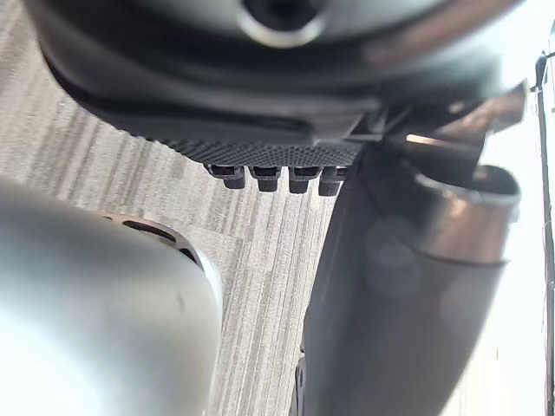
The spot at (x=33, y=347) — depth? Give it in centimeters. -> 10.5cm
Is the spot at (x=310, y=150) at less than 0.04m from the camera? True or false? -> False
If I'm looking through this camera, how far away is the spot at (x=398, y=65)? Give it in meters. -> 0.044m
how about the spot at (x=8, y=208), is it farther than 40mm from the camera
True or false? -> True
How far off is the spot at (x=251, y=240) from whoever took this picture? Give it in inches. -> 29.2in
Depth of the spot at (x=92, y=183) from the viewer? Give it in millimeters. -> 556mm
